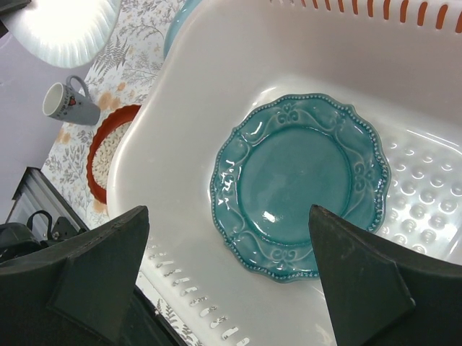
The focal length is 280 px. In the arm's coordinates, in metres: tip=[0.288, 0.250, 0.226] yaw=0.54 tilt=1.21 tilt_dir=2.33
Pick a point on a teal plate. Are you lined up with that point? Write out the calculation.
Teal plate: at (304, 151)
Spot straight below the gripper: (323, 236)
Offset right in the picture ~ -0.004 m
Offset up in the picture ~ 0.092 m
Picture right, in the arm's axes = (cos(yaw), sin(yaw)) = (cos(0.54), sin(0.54)) = (0.858, 0.514)
Picture up, in the arm's axes = (-sin(yaw), cos(yaw)) = (-0.514, 0.858)
Move = offset right * picture right + offset up * picture up = -0.004 * (0.858, 0.514) + 0.092 * (-0.514, 0.858) = (-0.051, 0.077) m
New position = tip + move = (0.288, 0.250) + (-0.051, 0.077) = (0.237, 0.327) m
Length of the move = sqrt((-0.051)**2 + 0.077**2) = 0.092 m
Lined up (within 0.02 m)? 0.092 >= 0.02, so no
